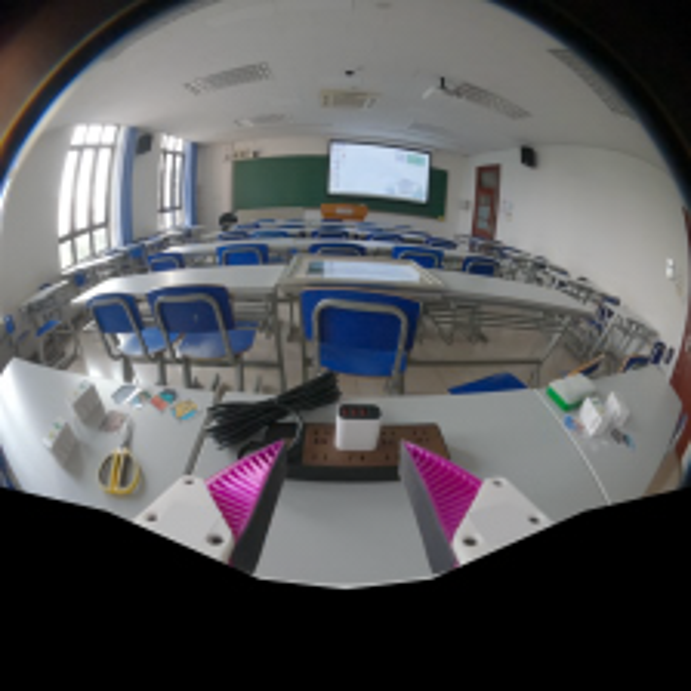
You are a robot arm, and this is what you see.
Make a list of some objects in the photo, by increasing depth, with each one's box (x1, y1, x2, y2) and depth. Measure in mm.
white power adapter: [336, 404, 383, 450]; 280 mm
brown power strip: [302, 423, 450, 469]; 298 mm
black cable bundle: [207, 373, 342, 447]; 298 mm
blue chair: [299, 290, 420, 395]; 885 mm
blue chair: [447, 373, 528, 395]; 1070 mm
blue chair: [148, 287, 256, 392]; 1110 mm
blue chair: [148, 253, 185, 271]; 1548 mm
blue chair: [216, 244, 268, 265]; 1712 mm
blue chair: [392, 247, 444, 268]; 1790 mm
blue chair: [460, 256, 500, 278]; 1821 mm
black wall speaker: [521, 148, 537, 167]; 3097 mm
wooden podium: [321, 204, 367, 222]; 4923 mm
green chalkboard: [231, 154, 447, 219]; 5472 mm
projector screen: [327, 142, 429, 204]; 5576 mm

